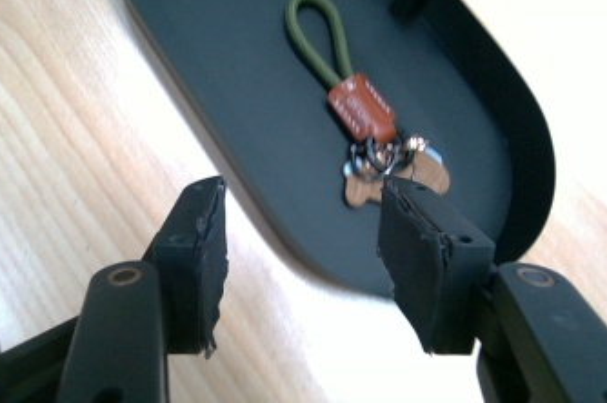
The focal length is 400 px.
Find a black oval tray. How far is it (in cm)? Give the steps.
Location: (433, 60)
Endpoints: (233, 168), (470, 13)
Apparent size = sqrt((470 - 233)**2 + (168 - 13)**2) = 283 px
Actual size ~ 15.5 cm
Depth = focal length * actual size / apparent size = 400 * 15.5 / 283 = 21.9 cm
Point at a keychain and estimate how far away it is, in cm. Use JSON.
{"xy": [388, 153], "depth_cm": 21.8}
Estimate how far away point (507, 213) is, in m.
0.217
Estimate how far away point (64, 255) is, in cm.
19.1
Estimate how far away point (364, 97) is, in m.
0.220
